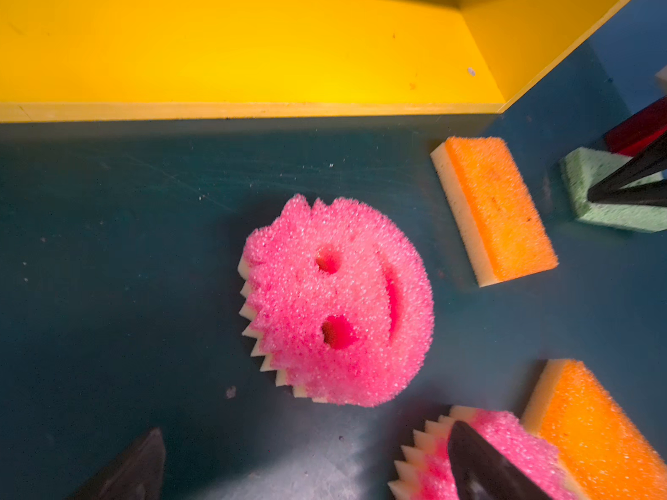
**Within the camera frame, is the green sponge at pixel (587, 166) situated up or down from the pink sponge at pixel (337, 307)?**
Up

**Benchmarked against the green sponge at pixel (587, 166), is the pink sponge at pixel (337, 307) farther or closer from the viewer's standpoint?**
Closer

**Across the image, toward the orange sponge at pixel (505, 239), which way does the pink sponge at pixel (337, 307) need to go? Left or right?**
Right

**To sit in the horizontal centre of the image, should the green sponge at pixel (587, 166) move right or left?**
Left

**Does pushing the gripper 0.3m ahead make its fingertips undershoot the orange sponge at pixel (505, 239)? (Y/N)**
N

